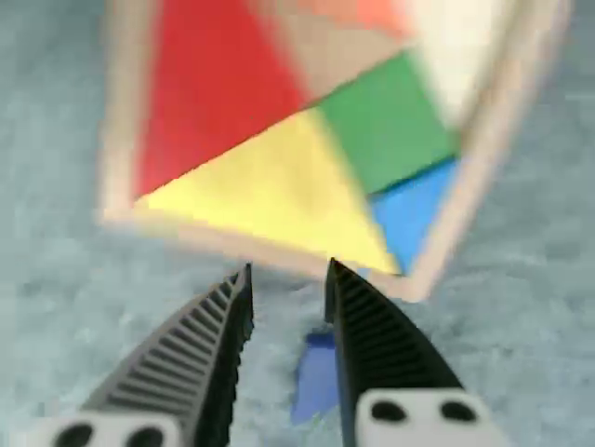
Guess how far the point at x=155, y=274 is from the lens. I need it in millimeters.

about 167 millimeters

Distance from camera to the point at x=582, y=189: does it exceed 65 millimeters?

yep

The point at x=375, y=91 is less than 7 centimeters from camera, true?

nope

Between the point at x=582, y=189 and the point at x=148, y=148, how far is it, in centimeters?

about 15.6 centimeters

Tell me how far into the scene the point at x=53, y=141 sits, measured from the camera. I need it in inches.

about 5.8 inches

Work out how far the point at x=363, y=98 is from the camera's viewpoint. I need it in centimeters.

about 13.4 centimeters

